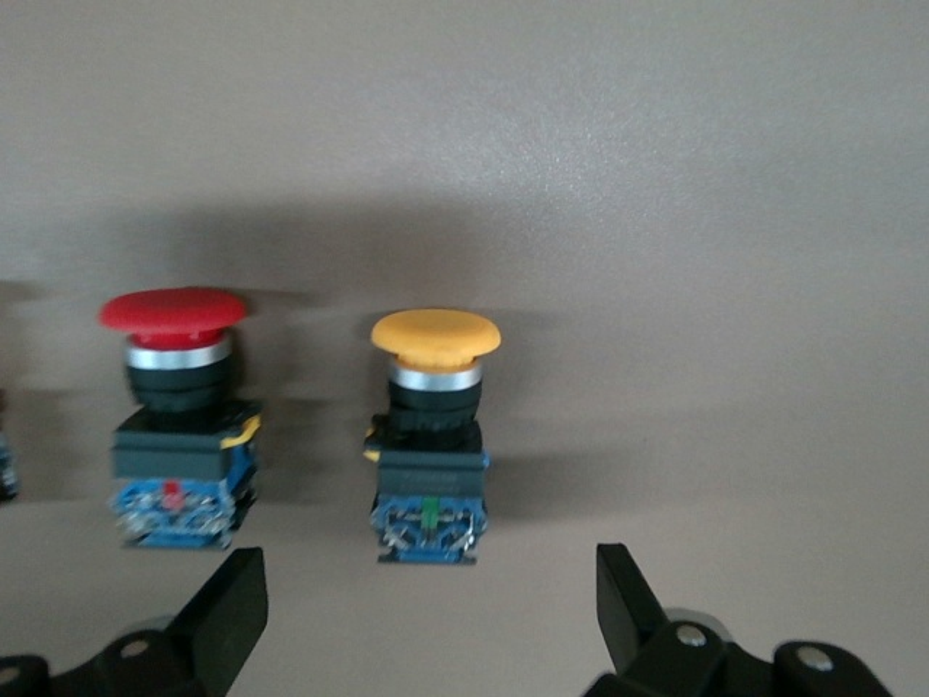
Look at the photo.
Q1. Is the yellow button at <430, 340> positioned less than 1.5 inches from the arm's fingertips? Yes or no?
A1. no

